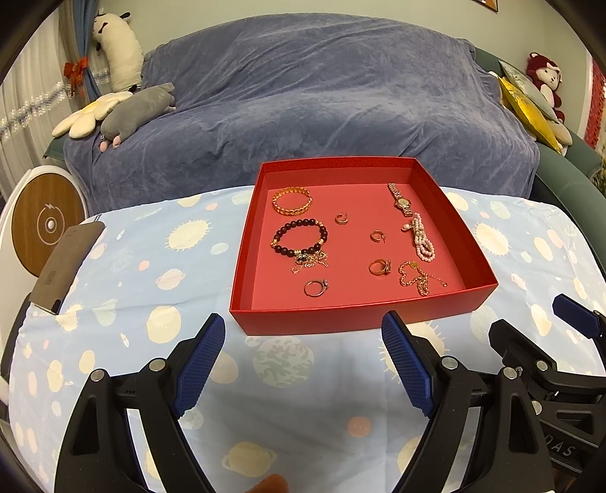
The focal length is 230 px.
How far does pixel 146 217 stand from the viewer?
1.097 ft

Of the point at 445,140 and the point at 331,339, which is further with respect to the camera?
the point at 445,140

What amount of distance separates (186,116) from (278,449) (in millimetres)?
1057

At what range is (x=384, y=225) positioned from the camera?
0.953 feet

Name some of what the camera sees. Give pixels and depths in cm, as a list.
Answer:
- red box [352, 317]: 17.9 cm

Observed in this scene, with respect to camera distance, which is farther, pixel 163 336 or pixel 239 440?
pixel 163 336

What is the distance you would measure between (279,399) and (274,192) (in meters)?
0.284

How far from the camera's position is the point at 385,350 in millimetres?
189

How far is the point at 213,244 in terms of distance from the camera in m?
0.285

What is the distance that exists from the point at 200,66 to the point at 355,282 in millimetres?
1398

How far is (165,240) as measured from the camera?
297 millimetres

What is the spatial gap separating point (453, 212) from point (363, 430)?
0.811 ft

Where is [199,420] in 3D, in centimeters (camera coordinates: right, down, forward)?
(-9.0, 14.2, 15.0)

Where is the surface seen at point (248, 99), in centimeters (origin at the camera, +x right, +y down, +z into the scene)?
(-24.5, -67.7, 84.2)

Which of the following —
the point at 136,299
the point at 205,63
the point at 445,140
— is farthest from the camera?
the point at 205,63

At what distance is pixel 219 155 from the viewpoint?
0.709 m

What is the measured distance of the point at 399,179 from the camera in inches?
13.57

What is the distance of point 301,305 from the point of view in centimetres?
22.5
